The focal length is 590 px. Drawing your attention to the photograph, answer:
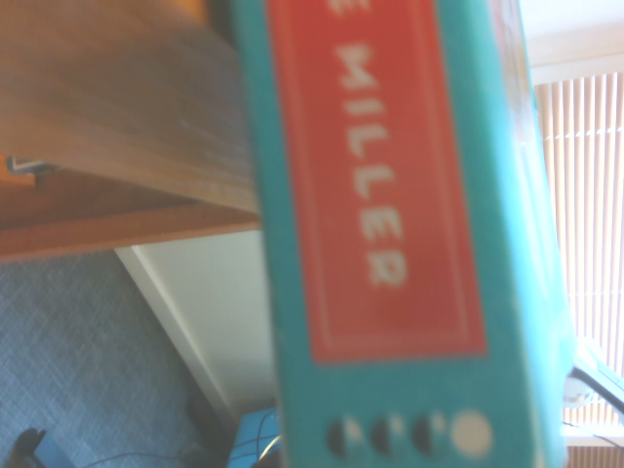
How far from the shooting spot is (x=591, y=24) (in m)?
1.02

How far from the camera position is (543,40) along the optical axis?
105.2 cm

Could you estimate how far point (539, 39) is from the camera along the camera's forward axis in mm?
1052

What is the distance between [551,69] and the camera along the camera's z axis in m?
1.07

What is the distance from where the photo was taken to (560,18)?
102.4 cm
